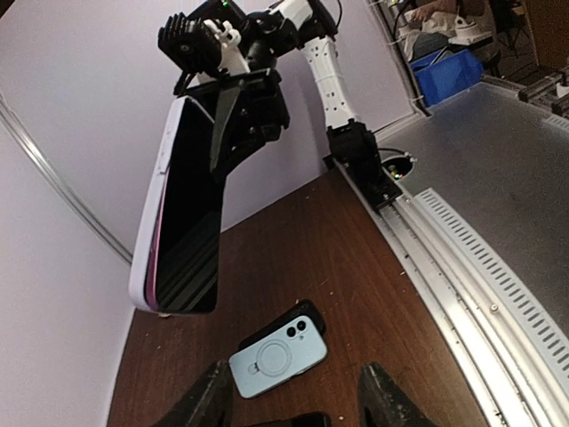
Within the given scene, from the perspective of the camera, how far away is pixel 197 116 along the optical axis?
202 mm

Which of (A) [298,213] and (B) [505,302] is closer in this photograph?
(B) [505,302]

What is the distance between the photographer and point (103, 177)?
765 millimetres

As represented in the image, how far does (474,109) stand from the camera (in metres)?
0.632

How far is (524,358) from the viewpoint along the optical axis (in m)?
0.242

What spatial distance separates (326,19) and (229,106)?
43.4 cm

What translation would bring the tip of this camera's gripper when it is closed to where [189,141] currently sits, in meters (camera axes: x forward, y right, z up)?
(0.098, -0.071, 0.108)

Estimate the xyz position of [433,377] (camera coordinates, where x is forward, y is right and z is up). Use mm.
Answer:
(295, 166, -183)

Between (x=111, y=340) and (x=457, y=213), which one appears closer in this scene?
(x=457, y=213)

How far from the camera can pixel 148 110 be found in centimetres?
68.7

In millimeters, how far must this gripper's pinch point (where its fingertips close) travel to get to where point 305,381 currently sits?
332

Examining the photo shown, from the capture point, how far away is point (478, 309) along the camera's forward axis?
1.053 feet

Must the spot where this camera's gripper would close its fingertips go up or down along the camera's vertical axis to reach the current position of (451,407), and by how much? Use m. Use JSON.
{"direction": "down", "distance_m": 0.152}

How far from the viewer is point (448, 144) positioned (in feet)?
1.943

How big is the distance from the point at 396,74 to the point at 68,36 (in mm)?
897

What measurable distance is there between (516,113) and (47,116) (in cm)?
124.2

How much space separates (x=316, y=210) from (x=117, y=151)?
577mm

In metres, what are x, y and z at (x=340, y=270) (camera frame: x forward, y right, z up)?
(0.504, 0.083, -0.083)

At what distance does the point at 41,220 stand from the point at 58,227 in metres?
0.060

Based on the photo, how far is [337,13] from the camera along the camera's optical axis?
23.98 inches

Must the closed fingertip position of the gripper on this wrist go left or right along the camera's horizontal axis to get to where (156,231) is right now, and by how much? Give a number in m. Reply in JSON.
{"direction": "left", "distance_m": 0.079}

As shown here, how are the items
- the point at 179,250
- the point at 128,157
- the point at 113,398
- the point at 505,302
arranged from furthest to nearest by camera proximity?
1. the point at 128,157
2. the point at 113,398
3. the point at 505,302
4. the point at 179,250

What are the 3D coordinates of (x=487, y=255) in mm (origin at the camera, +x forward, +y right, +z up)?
(365, 278, -47)

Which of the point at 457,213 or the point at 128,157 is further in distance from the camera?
the point at 128,157

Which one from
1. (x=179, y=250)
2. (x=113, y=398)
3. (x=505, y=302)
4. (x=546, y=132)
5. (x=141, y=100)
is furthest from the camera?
(x=141, y=100)

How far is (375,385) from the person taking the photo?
0.076m

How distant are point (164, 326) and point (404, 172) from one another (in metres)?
0.653
